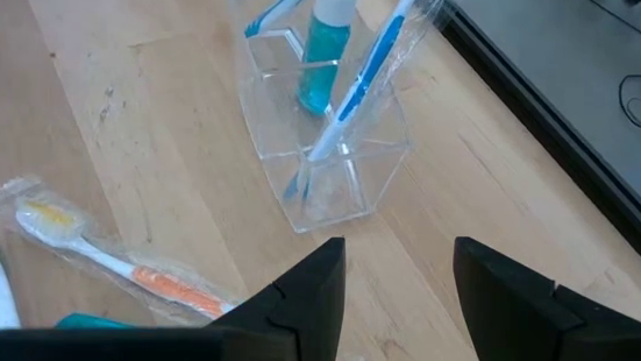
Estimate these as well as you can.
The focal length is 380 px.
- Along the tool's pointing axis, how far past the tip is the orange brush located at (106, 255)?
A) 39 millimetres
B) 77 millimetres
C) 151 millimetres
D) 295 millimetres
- B) 77 millimetres
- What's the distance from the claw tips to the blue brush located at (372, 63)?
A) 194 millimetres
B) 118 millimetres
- B) 118 millimetres
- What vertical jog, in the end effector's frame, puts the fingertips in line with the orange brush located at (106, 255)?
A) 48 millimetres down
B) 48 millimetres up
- A) 48 millimetres down
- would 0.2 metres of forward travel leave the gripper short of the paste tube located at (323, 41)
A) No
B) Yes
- A) No
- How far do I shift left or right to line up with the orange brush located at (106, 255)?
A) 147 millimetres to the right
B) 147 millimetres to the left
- B) 147 millimetres to the left
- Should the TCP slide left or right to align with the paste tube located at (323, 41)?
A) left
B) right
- A) left
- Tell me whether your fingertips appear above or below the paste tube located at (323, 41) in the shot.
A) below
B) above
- A) below
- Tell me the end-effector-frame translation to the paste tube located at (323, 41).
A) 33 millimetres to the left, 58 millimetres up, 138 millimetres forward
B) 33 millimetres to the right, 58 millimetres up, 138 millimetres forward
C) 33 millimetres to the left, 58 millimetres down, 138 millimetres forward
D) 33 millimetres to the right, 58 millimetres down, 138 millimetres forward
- A) 33 millimetres to the left, 58 millimetres up, 138 millimetres forward
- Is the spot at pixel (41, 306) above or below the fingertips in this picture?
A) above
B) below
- B) below
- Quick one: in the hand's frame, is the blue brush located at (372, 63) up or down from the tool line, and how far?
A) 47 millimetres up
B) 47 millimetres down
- A) 47 millimetres up
